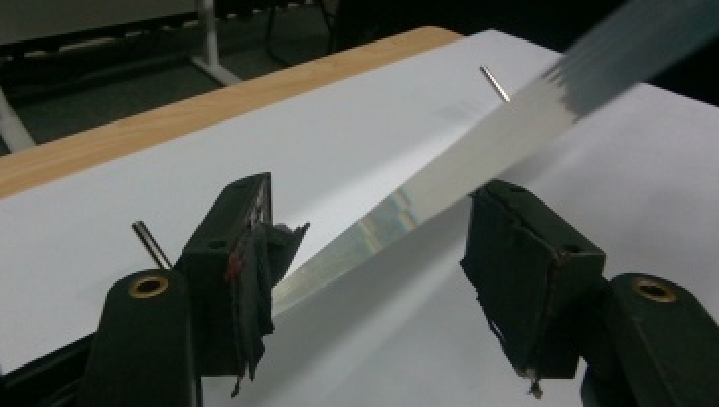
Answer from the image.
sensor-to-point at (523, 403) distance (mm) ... 203
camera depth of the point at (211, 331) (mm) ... 76
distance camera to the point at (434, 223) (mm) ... 289
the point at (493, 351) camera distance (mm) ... 222
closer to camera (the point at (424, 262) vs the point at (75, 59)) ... point at (424, 262)
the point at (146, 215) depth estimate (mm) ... 263
